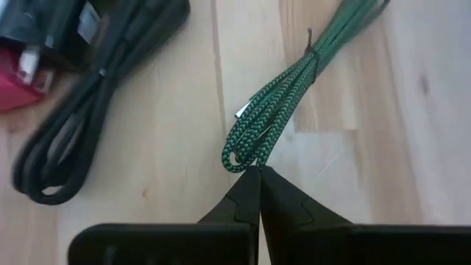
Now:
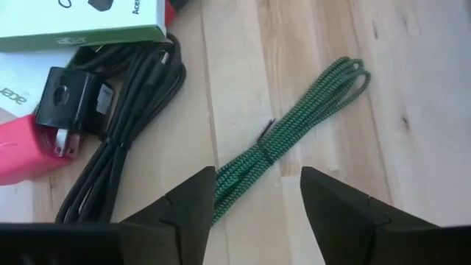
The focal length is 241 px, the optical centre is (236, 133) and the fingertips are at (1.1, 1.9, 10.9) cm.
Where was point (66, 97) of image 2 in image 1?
[39, 0]
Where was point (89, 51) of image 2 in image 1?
out of view
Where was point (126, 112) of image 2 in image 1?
[118, 37]
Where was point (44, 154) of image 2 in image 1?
[3, 77]
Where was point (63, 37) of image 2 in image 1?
out of view
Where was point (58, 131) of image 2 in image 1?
[24, 52]
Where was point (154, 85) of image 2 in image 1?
[154, 9]
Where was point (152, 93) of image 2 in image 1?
[153, 16]
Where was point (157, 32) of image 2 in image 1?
out of view
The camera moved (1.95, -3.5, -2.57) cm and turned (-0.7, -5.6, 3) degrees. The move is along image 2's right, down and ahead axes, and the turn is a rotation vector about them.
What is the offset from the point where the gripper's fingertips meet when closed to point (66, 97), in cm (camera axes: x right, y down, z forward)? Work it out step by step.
In image 1: (39, 0)
Lens distortion: small
With the camera's turn undone = (39, 0) rotated by (0.7, 5.6, -3) degrees = (68, 15)
Disparity in y = 15 - 97 = -82 px
Pixels from centre = 15 - 133 = -118 px
Depth = (focal length * move down - pixels from centre * move ahead) / disparity = (241 * (-3.5) - (-118) * (-2.57)) / (-82) = (-843.5 - 303.26) / (-82) = -1146.76 / (-82) = 14.0 cm
Right of the camera = (x - centre x) * depth / focal length = (66 - 236) * 14.0 / 241 = -9.9 cm
Down from the camera = (y - centre y) * depth / focal length = (97 - 133) * 14.0 / 241 = -2.1 cm
Offset = (right, down, depth) - fingertips = (-9.9, -2.1, 14.0) - (1.1, 1.9, 10.9) = (-11.0, -4.0, 3.1) cm
If I closed now, would that point be between the fingertips? no
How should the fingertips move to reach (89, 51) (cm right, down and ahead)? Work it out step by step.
In image 1: out of view, so can't triangulate
Depth ~ 16.3 cm
Right of the camera ~ -10.1 cm
Down from the camera ~ -5.7 cm
Offset = (right, down, depth) - fingertips = (-10.1, -5.7, 16.3) - (1.1, 1.9, 10.9) = (-11.2, -7.6, 5.4) cm
If I closed now, would that point be between the fingertips? no
